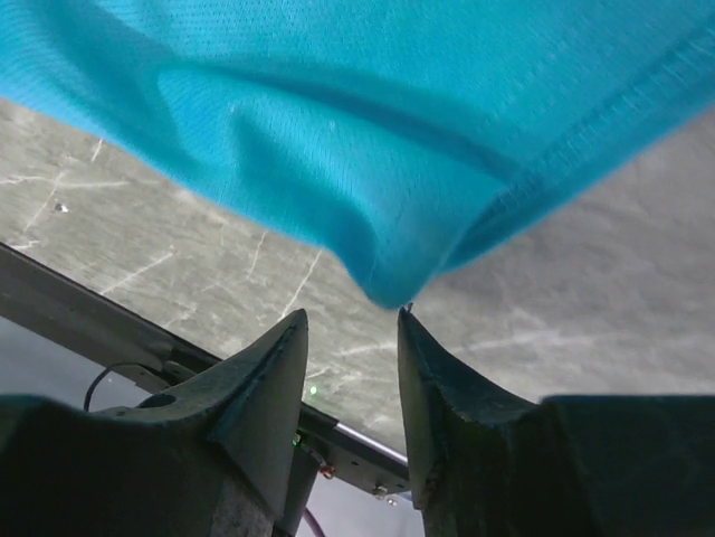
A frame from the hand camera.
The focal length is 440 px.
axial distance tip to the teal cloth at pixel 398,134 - 0.02 m
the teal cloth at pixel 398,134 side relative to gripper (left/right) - right
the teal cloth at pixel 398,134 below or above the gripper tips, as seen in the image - above
